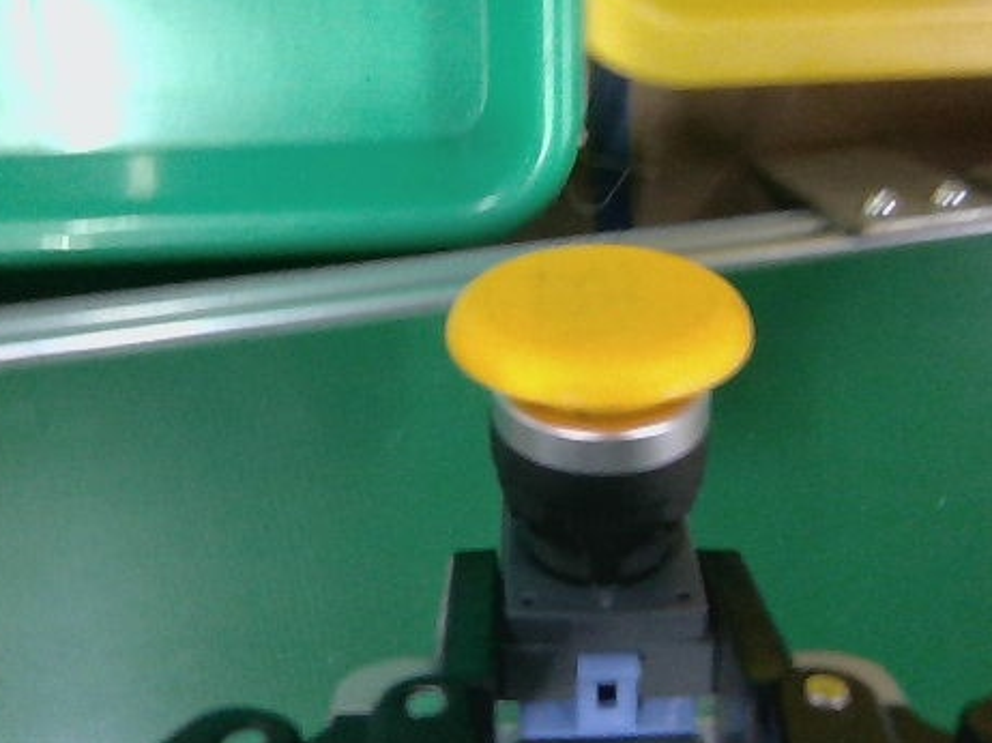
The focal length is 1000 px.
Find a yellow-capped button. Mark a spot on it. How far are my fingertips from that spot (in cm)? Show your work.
Where the fingertips would meet: pixel (595, 613), depth ≈ 16.0 cm
Yellow-capped button: pixel (591, 333), depth ≈ 12.4 cm
Forward = object depth − fingertip depth = 12.4 − 16.0 = -3.6 cm
Right of the fingertips ≈ -0.3 cm
Down from the fingertips ≈ -4.8 cm
Total distance = √(forward² + right² + down²) = √((-3.6)² + (-0.3)² + (-4.8)²) = 6.0 cm
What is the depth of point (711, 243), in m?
0.21
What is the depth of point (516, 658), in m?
0.13
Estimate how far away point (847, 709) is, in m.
0.11
